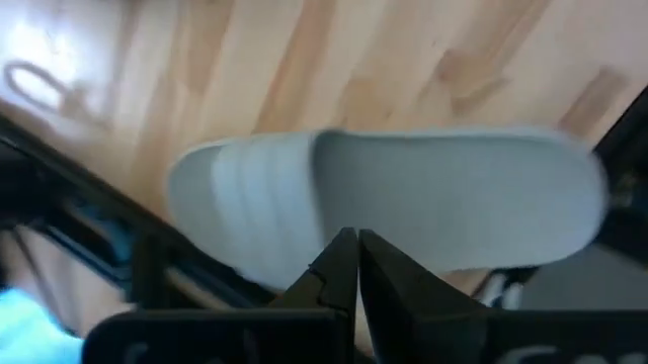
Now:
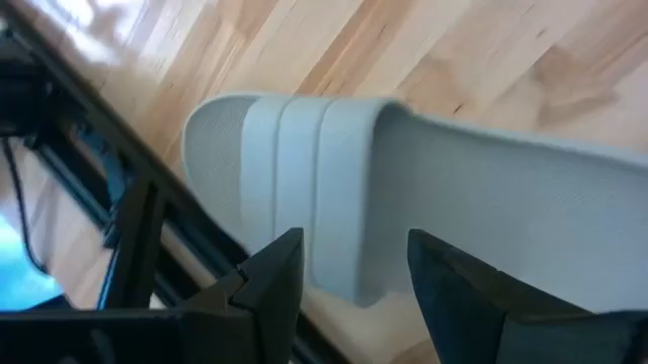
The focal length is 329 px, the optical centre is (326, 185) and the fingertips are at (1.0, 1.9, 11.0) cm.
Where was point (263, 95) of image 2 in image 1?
[226, 143]
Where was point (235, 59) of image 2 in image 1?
[195, 114]
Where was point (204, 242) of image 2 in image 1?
[207, 277]
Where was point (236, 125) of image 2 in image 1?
[210, 171]
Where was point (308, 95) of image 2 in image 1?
[262, 131]
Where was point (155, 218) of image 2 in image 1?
[161, 266]
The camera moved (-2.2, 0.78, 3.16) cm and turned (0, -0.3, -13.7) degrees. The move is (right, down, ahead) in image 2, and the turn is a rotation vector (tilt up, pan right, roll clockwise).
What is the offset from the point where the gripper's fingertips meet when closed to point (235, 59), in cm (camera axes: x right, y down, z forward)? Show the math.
Same point in image 1: (195, 114)
Lens distortion: small
With the camera's turn undone = (195, 114) rotated by (0, 0.3, 13.7) degrees = (217, 85)
Parallax in y = 85 − 59 = 26 px
Pixels from centre = 85 − 185 = -100 px
Depth = (focal length × move down − pixels from centre × move ahead) / parallax = (329 × 0.78 − (-100) × 3.16) / 26 = (256.62 − (-316)) / 26 = 572.62 / 26 = 22.0 cm
Right of the camera = (x − centre x) × depth / focal length = (235 − 326) × 22.0 / 329 = -6.1 cm
Down from the camera = (y − centre y) × depth / focal length = (59 − 185) × 22.0 / 329 = -8.4 cm
Offset = (right, down, depth) − fingertips = (-6.1, -8.4, 22.0) − (1.0, 1.9, 11.0) = (-7.1, -10.3, 11.0) cm
Would the fingertips close on that exact spot? no
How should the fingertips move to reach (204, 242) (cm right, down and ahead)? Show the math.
Same point in image 1: (207, 277)
Lens distortion: small
With the camera's turn undone = (207, 277) rotated by (0, 0.3, 13.7) degrees = (191, 246)
Parallax in x = 191 − 204 = -13 px
Pixels from centre = 191 − 326 = -135 px
Depth = (focal length × move right − pixels from centre × move ahead) / parallax = (329 × (-2.2) − (-135) × 3.16) / (-13) = (-723.8 − (-426.6)) / (-13) = -297.2 / (-13) = 22.9 cm
Right of the camera ≈ -8.6 cm
Down from the camera ≈ 4.0 cm
Offset = (right, down, depth) − fingertips = (-8.6, 4.0, 22.9) − (1.0, 1.9, 11.0) = (-9.6, 2.1, 11.9) cm
Would the fingertips close on that exact spot? no
